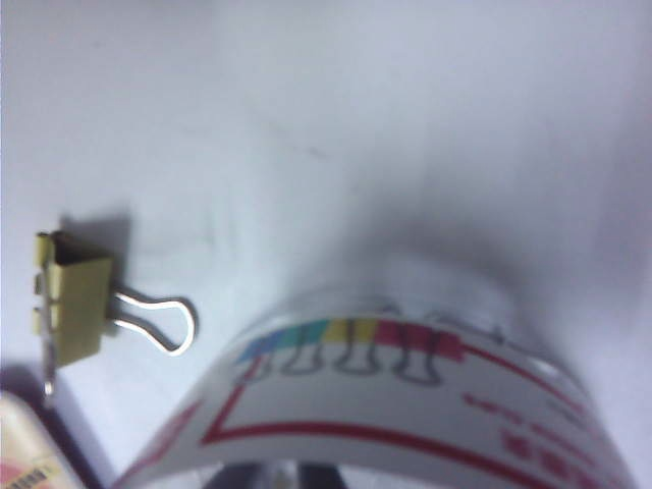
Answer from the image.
Q1. So how far away from us is the spot at pixel column 39, row 189 in this picture? Answer in mm.
A1. Somewhere near 97 mm.

Q2. What distance is there between the spot at pixel column 39, row 189 and the spot at pixel column 514, row 173? Answer in mm.
A2. They're about 94 mm apart.

Q3. From where this photo was taken, how far away is the spot at pixel column 620, row 211? Answer in mm.
A3. The spot at pixel column 620, row 211 sits about 77 mm away.

Q4. Is the gap between the camera and the spot at pixel column 613, row 359 smaller than 200 mm?
A4. Yes

